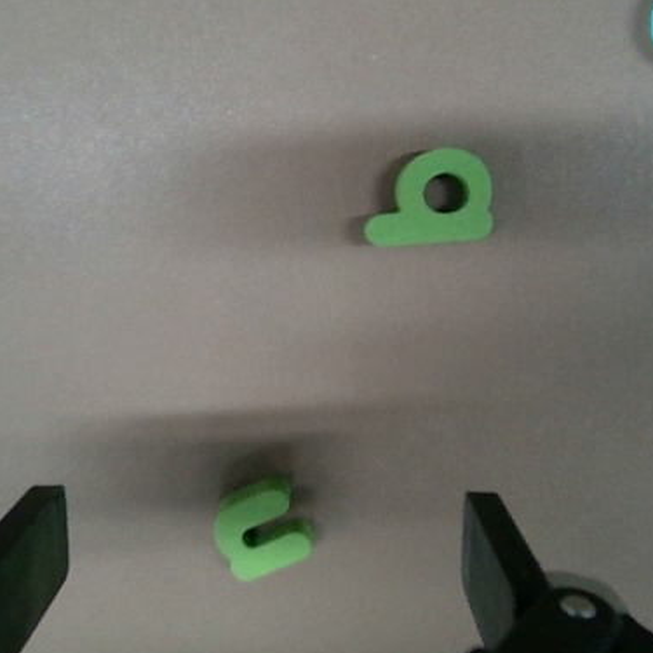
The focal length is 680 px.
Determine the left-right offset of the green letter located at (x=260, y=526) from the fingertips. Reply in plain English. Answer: Roughly 4 millimetres to the left for the green letter located at (x=260, y=526).
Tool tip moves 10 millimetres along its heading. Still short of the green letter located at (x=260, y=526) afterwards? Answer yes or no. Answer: Yes.
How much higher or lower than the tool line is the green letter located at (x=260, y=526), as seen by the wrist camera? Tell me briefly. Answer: Target offset 16 millimetres down.
